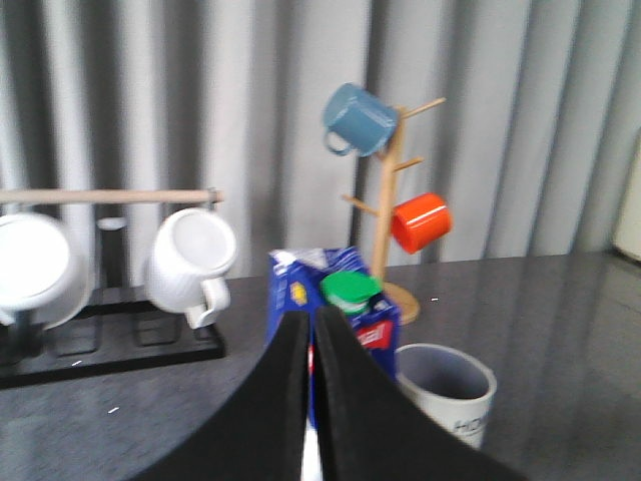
Between point (452, 416) and point (470, 228), the one more in the foreground is point (452, 416).
Along the camera's viewing axis, point (141, 310) is 61.7 centimetres out.
The camera is separated from point (88, 99) by 58.7 centimetres.
Point (88, 99) and point (428, 258) are 60.5 centimetres apart.
Of point (428, 258) and point (624, 443), the one nearer the lens is point (624, 443).
The direct distance between point (470, 228) and point (400, 97) works out to 29.4 centimetres.
The z-distance from the camera to point (400, 97) is 77.1 centimetres.
Taking depth into account, point (141, 310) and point (624, 443) are 55.0 centimetres apart.
